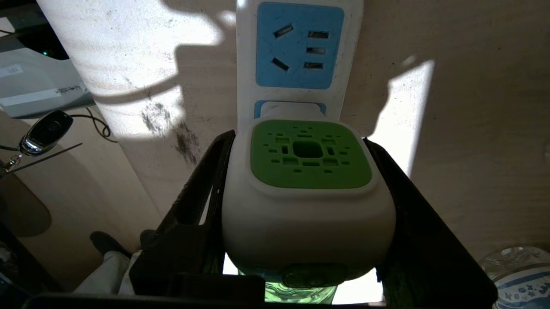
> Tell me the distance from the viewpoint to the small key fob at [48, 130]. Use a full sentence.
In camera coordinates, the small key fob at [48, 130] has a depth of 0.330 metres.
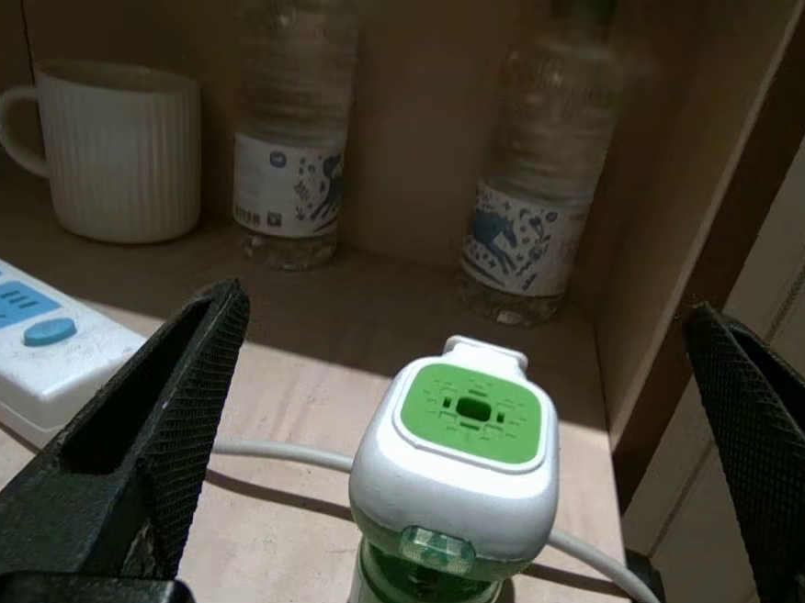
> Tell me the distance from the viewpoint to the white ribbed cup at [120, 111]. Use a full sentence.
In camera coordinates, the white ribbed cup at [120, 111] has a depth of 0.334 metres.
